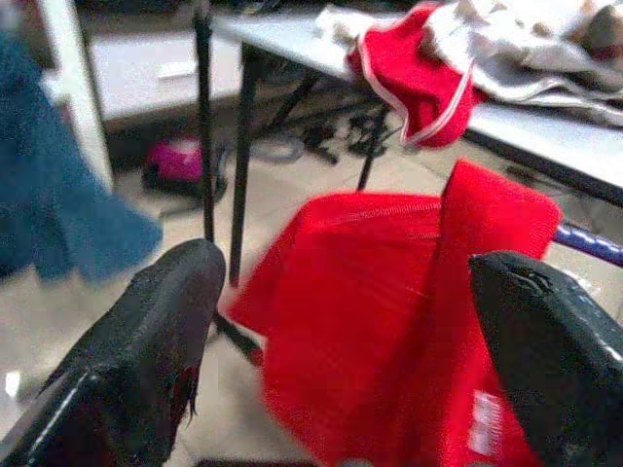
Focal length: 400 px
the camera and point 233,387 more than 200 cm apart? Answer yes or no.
no

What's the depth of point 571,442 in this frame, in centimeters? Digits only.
6.3

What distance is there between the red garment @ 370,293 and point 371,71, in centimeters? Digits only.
37.5

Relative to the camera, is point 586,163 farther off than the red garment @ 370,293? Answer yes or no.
yes

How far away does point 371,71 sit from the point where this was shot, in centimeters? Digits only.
53.0

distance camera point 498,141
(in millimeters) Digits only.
448

